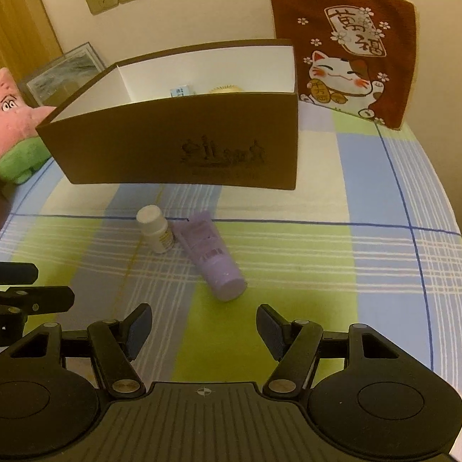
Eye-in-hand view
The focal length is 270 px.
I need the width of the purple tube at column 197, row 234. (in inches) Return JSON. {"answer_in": 1.2}
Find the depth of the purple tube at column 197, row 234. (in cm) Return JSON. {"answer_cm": 25.9}
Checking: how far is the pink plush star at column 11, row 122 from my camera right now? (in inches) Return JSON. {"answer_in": 14.1}
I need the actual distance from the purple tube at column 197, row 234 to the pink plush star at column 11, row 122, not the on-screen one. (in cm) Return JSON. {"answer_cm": 42.4}
